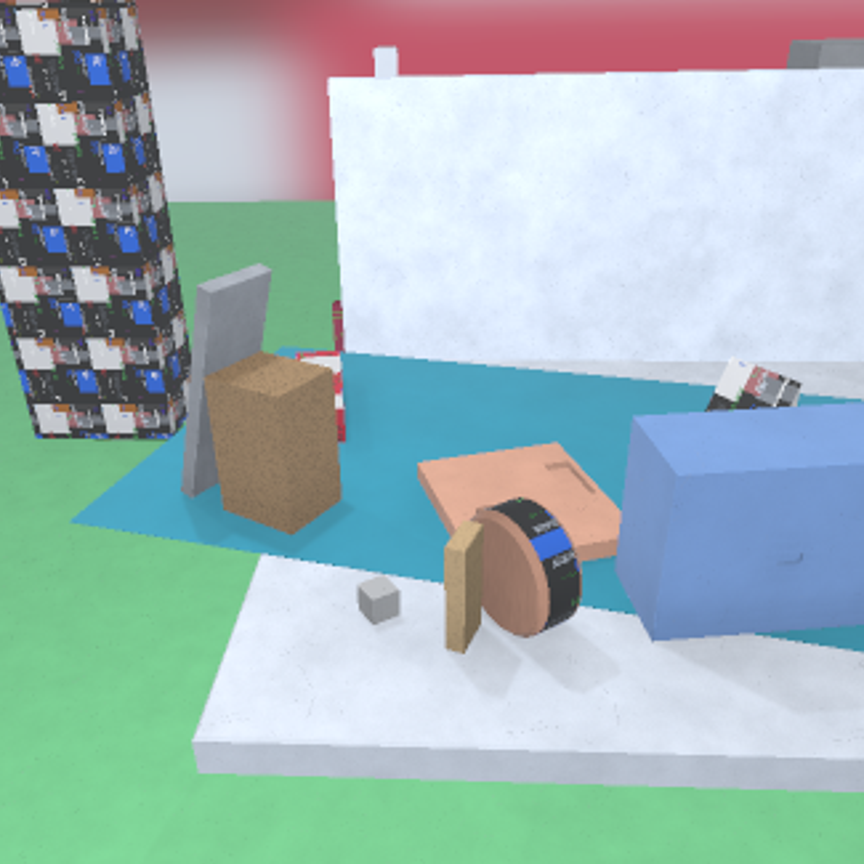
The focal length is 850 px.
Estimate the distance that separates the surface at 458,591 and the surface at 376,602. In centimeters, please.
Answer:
7 cm
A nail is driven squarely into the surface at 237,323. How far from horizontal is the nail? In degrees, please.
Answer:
17 degrees
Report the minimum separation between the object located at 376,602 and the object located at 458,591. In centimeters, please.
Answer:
4 cm
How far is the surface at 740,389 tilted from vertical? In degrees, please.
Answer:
26 degrees
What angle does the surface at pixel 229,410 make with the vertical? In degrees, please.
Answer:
0 degrees
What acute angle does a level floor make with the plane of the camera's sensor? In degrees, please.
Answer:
64 degrees
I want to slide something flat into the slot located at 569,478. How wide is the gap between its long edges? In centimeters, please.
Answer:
2 cm
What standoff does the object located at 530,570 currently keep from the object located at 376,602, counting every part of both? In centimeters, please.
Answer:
5 cm
